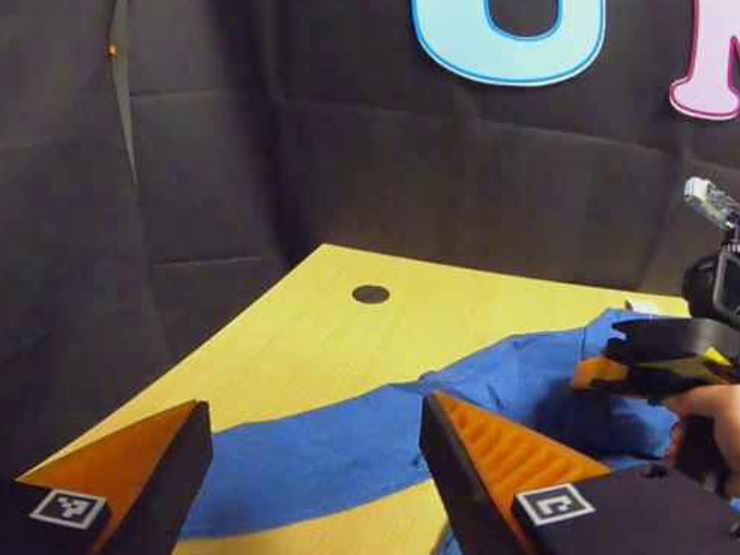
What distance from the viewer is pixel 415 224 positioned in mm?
776

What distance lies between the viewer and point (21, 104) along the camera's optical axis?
20.68 inches

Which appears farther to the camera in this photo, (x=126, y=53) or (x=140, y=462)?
(x=126, y=53)

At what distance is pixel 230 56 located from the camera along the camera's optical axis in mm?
701

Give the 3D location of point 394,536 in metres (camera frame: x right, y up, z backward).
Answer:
(0.026, -0.239, -0.337)

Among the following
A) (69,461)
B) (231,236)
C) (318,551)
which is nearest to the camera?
(69,461)

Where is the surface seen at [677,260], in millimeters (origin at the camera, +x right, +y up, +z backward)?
(499, 10, -664)

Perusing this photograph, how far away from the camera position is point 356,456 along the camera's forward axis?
1.375 ft

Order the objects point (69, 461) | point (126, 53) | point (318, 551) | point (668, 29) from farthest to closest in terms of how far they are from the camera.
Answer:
point (126, 53) → point (668, 29) → point (318, 551) → point (69, 461)

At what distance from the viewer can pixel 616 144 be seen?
1.978 ft

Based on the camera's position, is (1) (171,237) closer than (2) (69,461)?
No

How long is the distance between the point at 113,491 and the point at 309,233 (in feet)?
2.577

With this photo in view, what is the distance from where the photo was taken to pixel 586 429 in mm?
424

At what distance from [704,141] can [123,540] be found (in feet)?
2.503

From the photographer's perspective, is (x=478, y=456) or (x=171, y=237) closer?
(x=478, y=456)

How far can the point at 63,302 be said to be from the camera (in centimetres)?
69.1

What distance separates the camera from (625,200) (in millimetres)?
645

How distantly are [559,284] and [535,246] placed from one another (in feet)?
0.260

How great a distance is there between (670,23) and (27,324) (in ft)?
3.598

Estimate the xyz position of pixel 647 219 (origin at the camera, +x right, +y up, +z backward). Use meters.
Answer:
(0.430, 0.082, -0.649)

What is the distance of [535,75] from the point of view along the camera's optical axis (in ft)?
1.882

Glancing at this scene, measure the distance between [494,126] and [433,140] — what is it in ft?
0.316

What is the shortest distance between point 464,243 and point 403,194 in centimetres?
13.5
